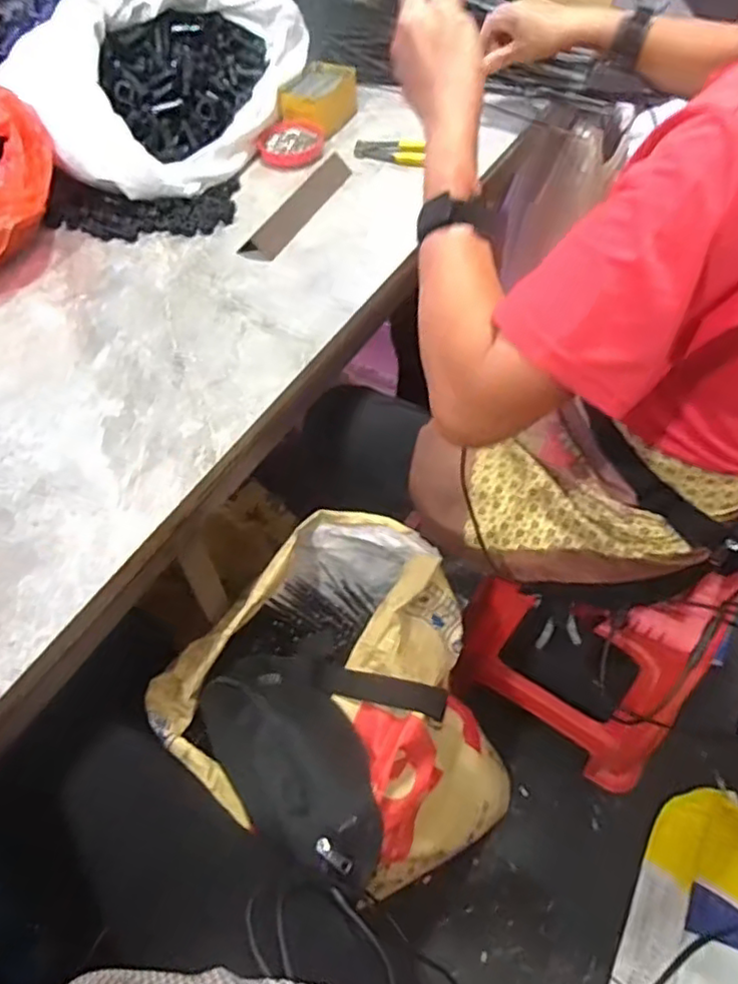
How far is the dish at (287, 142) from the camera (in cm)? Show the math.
Edges: (257, 145), (325, 145)
Actual span: about 9.9 cm
Apparent span = 325 - 257 = 68 px
Focal length: about 640 px
Distance = focal length * actual span / apparent span = 640 * 9.9 / 68 = 93.2 cm
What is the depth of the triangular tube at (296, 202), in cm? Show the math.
Edges: (344, 161), (251, 259)
Actual span: about 17.7 cm
Apparent span = sqrt((344 - 251)^2 + (259 - 161)^2) = 135 px
Distance = focal length * actual span / apparent span = 640 * 17.7 / 135 = 83.9 cm
